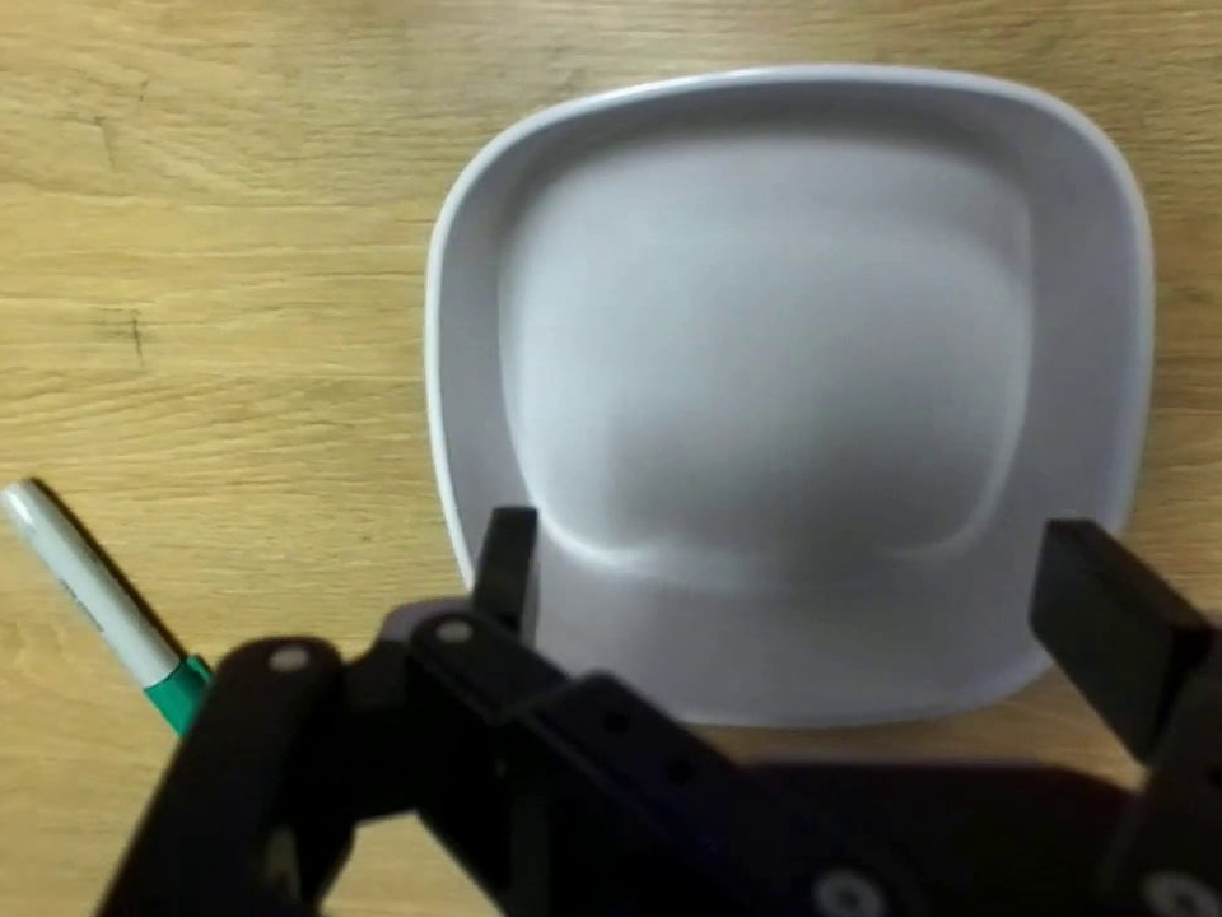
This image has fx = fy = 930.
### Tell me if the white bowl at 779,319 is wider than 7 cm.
yes

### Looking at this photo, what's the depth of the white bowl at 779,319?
Seen from the camera, the white bowl at 779,319 lies at a depth of 28.9 cm.

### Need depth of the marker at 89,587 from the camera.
The camera is separated from the marker at 89,587 by 33.7 cm.

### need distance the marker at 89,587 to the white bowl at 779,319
A straight line from the marker at 89,587 to the white bowl at 779,319 would be 26.0 cm long.

